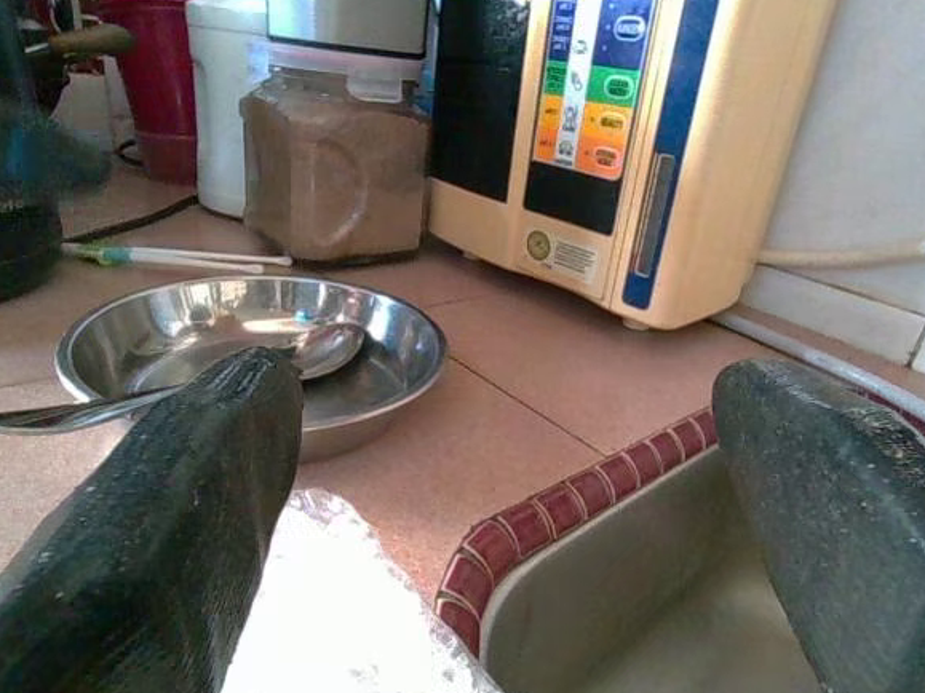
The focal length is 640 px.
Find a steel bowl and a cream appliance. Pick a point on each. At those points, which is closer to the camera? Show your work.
Steel bowl: pixel (157, 336), depth ≈ 30.5 cm
Cream appliance: pixel (615, 115), depth ≈ 35.5 cm
Comparison: 30.5 < 35.5
Answer: steel bowl
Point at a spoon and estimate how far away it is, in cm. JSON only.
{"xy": [328, 347], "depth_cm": 31.5}
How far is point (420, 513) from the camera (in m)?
0.236
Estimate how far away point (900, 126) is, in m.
0.398
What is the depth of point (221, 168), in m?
0.525
